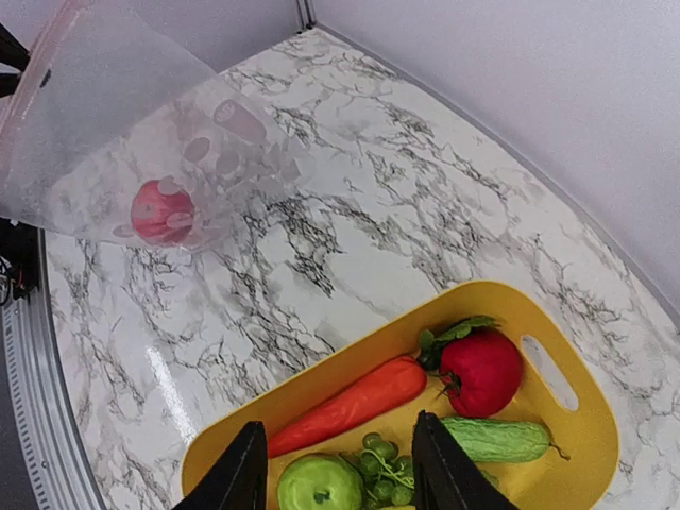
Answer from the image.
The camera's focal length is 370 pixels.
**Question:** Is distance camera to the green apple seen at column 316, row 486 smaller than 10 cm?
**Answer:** no

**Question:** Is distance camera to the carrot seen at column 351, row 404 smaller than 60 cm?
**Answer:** yes

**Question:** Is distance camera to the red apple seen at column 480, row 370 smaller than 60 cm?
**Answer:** yes

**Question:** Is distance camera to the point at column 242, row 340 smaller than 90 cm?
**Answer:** yes

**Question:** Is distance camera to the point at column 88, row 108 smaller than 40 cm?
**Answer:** yes

